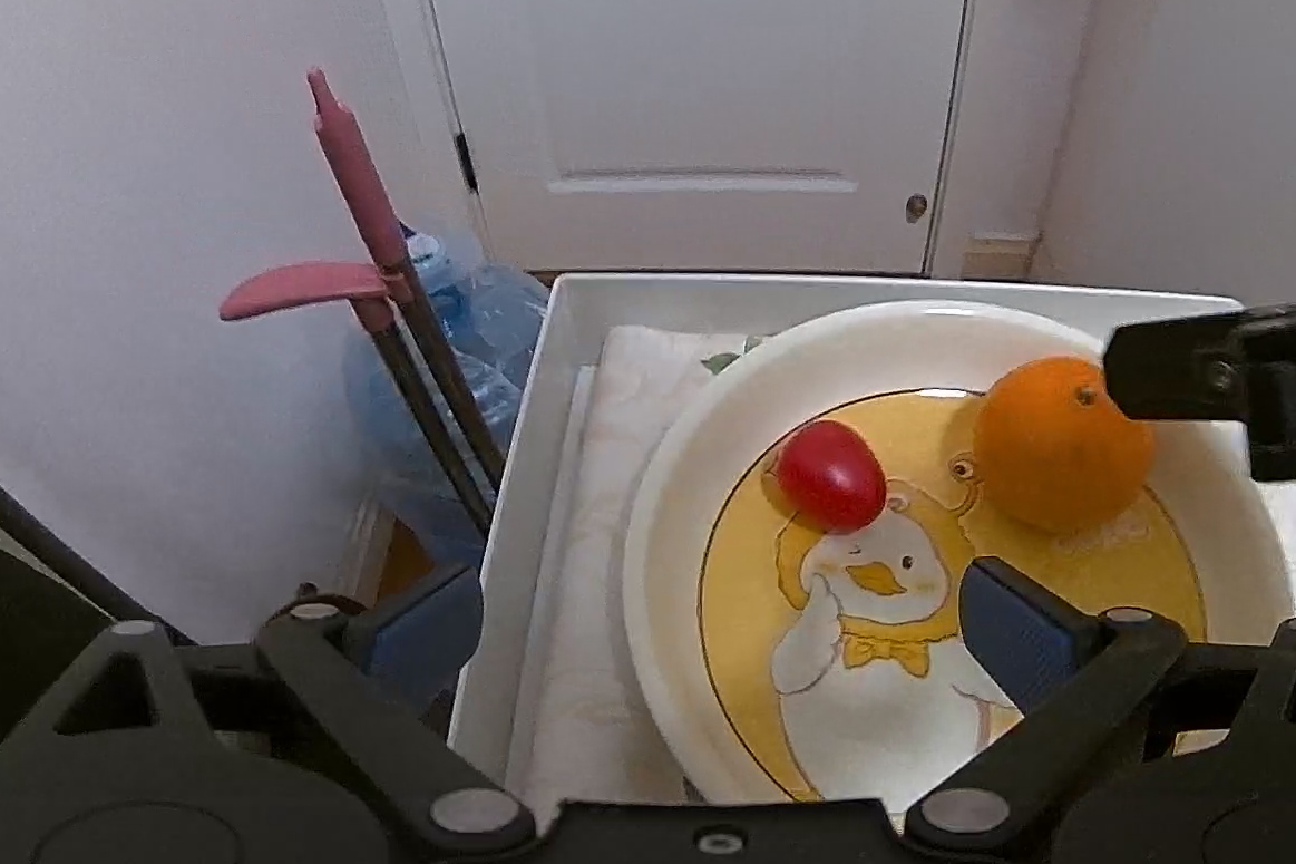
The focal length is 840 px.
If the picture were rotated 90 degrees to the left, would the pink handle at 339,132 sit below or above the red cherry tomato at 828,468? Format: JSON -> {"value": "below"}
Swinging the camera left or right would put the pink handle farther from the centre of view. Which is it? Format: JSON -> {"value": "right"}
Taking image rows numbered from the top, is the row of the red cherry tomato at 828,468 minus the row of the pink handle positive or negative? Format: JSON -> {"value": "positive"}
